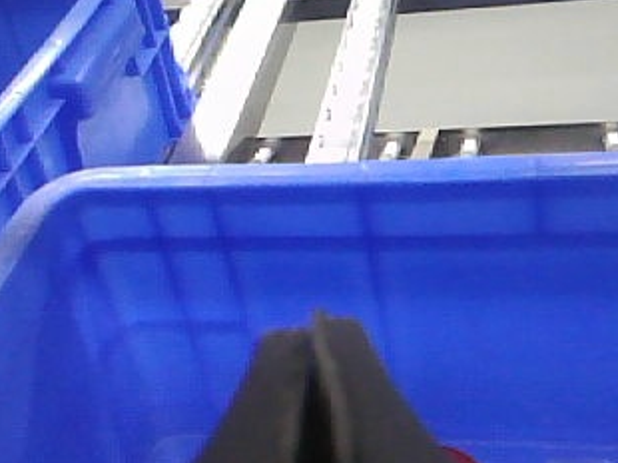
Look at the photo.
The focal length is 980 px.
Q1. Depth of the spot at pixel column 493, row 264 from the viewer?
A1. 411 mm

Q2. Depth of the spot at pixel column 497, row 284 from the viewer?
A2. 418 mm

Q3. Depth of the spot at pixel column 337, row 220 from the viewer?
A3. 410 mm

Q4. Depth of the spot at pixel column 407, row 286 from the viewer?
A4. 426 mm

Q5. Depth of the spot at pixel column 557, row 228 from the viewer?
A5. 394 mm

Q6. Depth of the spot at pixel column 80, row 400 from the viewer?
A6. 444 mm

